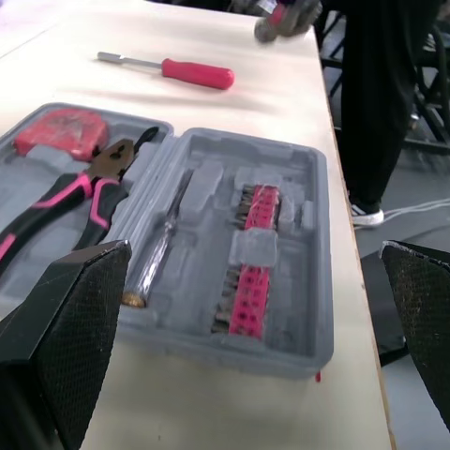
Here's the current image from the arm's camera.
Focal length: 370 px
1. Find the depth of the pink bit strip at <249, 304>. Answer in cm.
The pink bit strip at <249, 304> sits about 19.4 centimetres away.
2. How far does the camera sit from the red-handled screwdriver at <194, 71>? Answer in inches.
Its depth is about 16.7 inches.
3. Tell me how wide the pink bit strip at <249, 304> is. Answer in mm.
It's about 17 millimetres across.
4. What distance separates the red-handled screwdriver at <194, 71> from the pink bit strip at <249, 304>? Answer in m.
Just about 0.318 metres.
